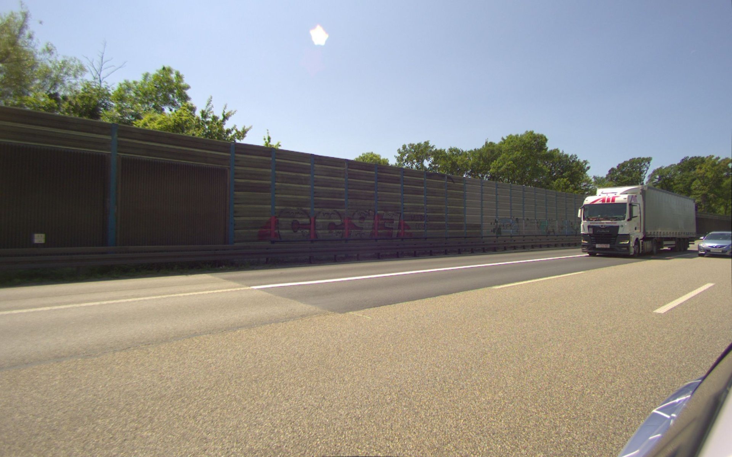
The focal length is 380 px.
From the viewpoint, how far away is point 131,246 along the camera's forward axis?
12.9 metres

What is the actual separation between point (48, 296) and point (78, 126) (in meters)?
6.53

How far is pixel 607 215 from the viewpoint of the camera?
69.7ft

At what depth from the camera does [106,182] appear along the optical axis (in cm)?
1251

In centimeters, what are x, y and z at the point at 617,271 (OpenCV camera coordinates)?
(896, 159, 1323)

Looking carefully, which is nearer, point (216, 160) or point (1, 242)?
point (1, 242)

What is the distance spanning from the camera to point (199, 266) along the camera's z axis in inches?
529

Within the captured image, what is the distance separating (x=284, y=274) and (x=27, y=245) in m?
7.54

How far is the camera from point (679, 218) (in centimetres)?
2633

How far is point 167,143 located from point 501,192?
22.7 metres

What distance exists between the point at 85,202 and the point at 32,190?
1.31 metres

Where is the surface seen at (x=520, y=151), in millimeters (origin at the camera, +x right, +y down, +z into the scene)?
(26883, -11815, 63755)

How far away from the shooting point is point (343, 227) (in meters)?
18.8

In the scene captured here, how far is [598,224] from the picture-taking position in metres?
21.5

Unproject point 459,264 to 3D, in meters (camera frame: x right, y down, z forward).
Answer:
(4.06, 1.61, 15.58)

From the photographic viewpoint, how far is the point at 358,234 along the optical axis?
19.4 meters

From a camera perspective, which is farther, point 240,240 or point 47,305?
point 240,240

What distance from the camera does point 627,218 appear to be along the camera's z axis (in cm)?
2041

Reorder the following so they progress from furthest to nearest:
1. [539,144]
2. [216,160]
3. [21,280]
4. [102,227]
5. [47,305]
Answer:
[539,144]
[216,160]
[102,227]
[21,280]
[47,305]

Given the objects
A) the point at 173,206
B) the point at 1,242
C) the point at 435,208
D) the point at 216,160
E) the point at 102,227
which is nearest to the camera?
the point at 1,242

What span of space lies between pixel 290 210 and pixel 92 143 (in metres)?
7.52

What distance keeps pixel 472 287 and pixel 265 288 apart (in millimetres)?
5161

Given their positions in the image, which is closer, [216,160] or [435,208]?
[216,160]
